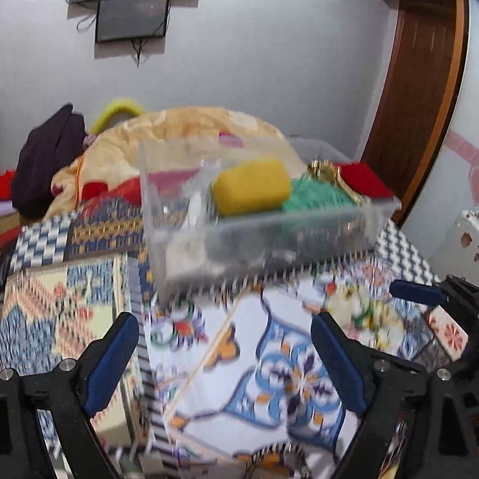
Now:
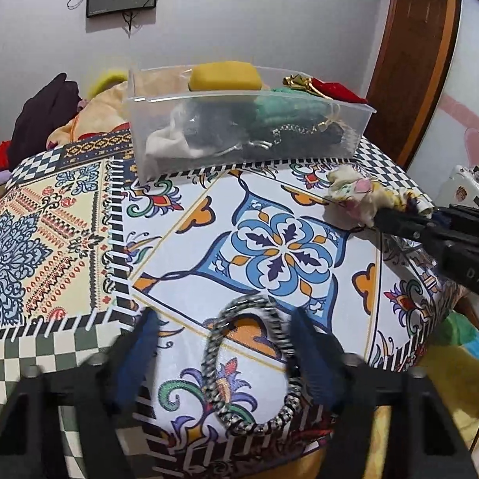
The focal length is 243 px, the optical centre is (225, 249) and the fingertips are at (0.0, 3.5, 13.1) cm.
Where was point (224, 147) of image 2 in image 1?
[247, 263]
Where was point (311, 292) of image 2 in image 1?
[322, 422]
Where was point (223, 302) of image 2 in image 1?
[249, 438]
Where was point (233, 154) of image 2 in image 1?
[255, 269]
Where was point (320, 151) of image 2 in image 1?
[341, 249]
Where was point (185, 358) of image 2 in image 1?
out of view
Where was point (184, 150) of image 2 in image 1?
[206, 270]
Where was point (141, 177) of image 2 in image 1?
[161, 293]
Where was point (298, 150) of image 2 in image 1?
[320, 253]
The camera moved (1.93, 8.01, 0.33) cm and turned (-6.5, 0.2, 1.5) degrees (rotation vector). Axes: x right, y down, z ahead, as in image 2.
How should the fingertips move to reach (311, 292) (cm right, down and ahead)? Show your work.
Match in image 1: (322, 422)
Lens distortion: too large to triangulate
Depth ≈ 14.1 cm
Right of the camera ≈ 5.3 cm
Down from the camera ≈ 2.6 cm
From the fingertips = (right, down, depth) - fingertips = (5.3, 2.6, 14.1) - (0.0, 3.5, 13.1) = (5.3, -0.9, 1.0) cm
Between the fingers? no
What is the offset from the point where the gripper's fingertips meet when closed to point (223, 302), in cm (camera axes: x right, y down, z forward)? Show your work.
Match in image 1: (249, 438)
Lens distortion: too large to triangulate
Depth ≈ 13.4 cm
Right of the camera = (x - centre x) * depth / focal length = (223 - 225) * 13.4 / 243 = -0.1 cm
Down from the camera = (y - centre y) * depth / focal length = (302 - 249) * 13.4 / 243 = 2.9 cm
From the fingertips = (right, down, depth) - fingertips = (-0.1, 2.9, 13.4) - (0.0, 3.5, 13.1) = (-0.1, -0.6, 0.3) cm
Between the fingers? yes
